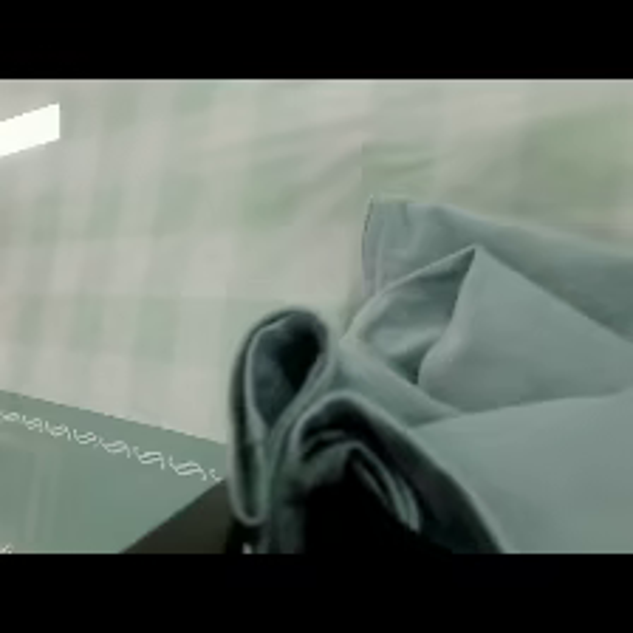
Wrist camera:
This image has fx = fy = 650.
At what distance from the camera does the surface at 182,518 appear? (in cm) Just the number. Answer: 15.0
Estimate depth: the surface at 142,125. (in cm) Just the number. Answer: 41.7
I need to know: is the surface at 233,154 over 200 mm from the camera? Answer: Yes
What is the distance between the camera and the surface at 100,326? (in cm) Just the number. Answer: 41.1
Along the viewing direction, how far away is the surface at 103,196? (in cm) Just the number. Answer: 43.0
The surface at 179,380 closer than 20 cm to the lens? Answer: No
